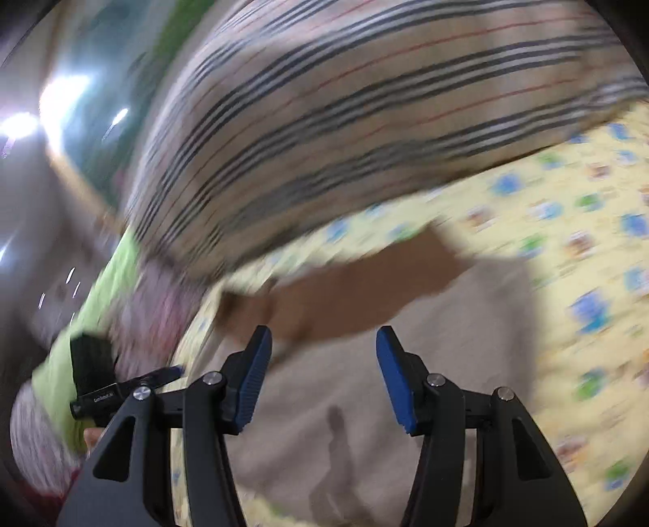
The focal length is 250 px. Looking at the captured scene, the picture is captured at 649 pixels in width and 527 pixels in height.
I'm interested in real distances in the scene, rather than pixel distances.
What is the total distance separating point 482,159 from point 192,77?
415mm

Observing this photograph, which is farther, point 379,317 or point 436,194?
point 436,194

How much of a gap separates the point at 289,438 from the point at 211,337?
0.256 meters

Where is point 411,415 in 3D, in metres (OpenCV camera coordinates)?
(0.028, 0.046, 0.064)

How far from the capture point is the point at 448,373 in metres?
0.159

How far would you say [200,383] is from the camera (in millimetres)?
69

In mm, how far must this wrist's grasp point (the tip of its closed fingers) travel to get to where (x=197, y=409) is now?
81

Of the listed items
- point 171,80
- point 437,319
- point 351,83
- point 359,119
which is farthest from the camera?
point 171,80

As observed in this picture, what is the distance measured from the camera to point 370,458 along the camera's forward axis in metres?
0.155

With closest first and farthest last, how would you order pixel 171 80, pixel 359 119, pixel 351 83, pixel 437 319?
pixel 437 319, pixel 351 83, pixel 359 119, pixel 171 80

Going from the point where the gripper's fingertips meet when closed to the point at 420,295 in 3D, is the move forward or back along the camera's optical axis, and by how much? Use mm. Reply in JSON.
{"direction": "forward", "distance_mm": 85}

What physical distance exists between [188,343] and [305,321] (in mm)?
422

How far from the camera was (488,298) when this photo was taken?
0.166 metres

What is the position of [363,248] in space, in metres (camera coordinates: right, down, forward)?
(0.052, -0.022, 0.301)

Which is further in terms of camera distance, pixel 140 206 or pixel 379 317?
pixel 140 206

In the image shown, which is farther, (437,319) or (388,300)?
(388,300)

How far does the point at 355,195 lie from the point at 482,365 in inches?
10.58

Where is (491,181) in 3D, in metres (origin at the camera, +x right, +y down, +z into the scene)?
(0.196, -0.097, 0.223)

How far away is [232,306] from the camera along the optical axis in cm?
40.7

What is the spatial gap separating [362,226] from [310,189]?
3.82 inches

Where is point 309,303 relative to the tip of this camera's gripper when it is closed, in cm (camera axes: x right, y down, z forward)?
(-1.5, 0.8, 17.2)

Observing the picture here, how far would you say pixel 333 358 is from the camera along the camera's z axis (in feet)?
0.797

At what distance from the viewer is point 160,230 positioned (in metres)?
0.536

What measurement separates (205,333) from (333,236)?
0.374 metres

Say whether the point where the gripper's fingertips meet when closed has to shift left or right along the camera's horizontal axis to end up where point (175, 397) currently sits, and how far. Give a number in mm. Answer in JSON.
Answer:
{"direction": "left", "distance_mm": 52}

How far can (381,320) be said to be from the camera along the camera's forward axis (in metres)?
0.230

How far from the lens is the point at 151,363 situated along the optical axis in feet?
1.734
